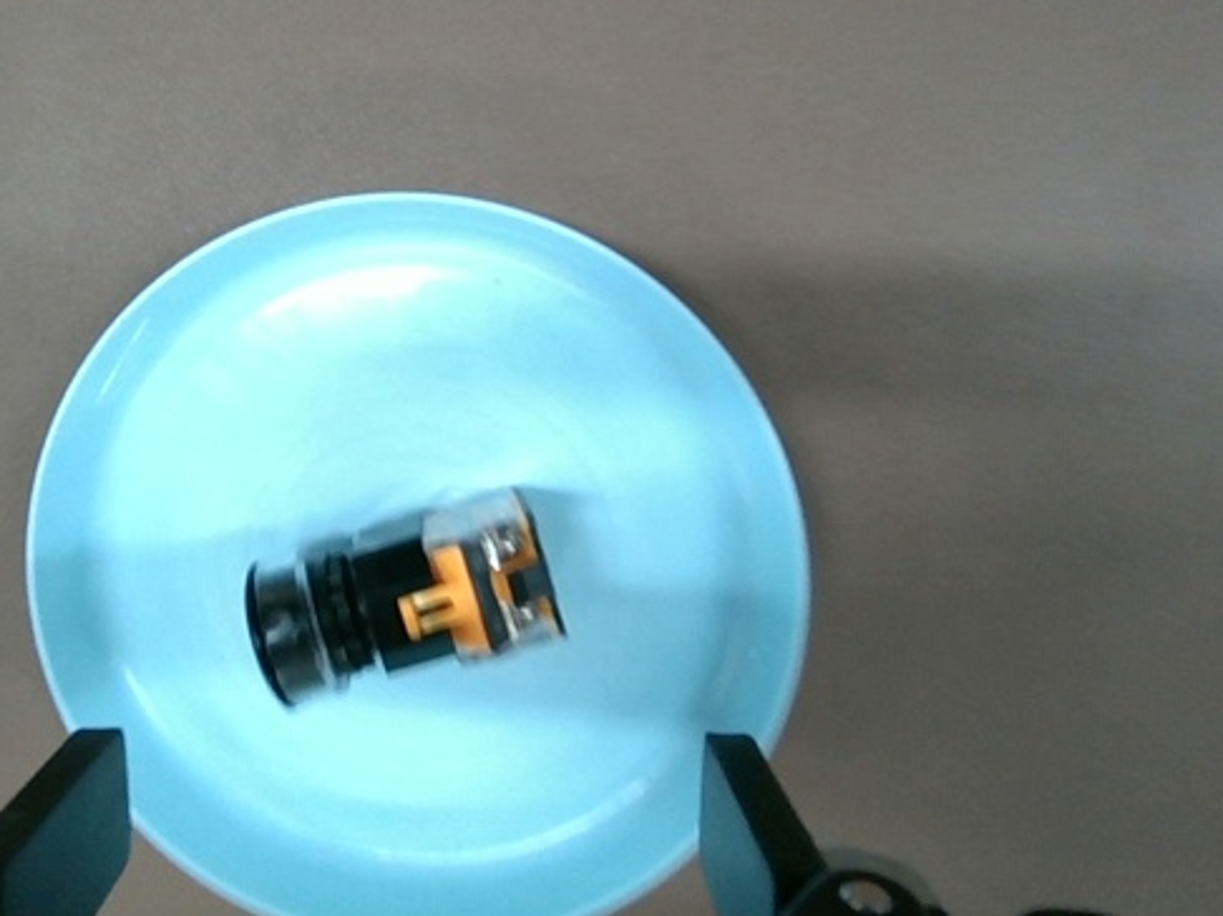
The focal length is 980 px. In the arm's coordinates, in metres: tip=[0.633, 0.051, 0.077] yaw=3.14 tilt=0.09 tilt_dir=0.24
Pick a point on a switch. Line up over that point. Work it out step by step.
Switch: pixel (411, 605)
Where the gripper would land: (463, 626)
Gap right in the picture ≈ -0.007 m
Gap up in the picture ≈ 0.017 m
Picture right, in the arm's axes = (cos(yaw), sin(yaw)) = (cos(3.14), sin(3.14)) = (-1.000, 0.002)
Picture up, in the arm's axes = (-sin(yaw), cos(yaw)) = (-0.002, -1.000)
Move = gap right × picture right + gap up × picture up = -0.007 × (-1.000, 0.002) + 0.017 × (-0.002, -1.000) = (0.007, -0.017) m
New position = tip + move = (0.633, 0.051) + (0.007, -0.017) = (0.640, 0.034) m
Length of the move = √(0.007² + (-0.017)²) = 0.018 m
Lined up already (within 0.02 m)? 0.018 < 0.02, so yes
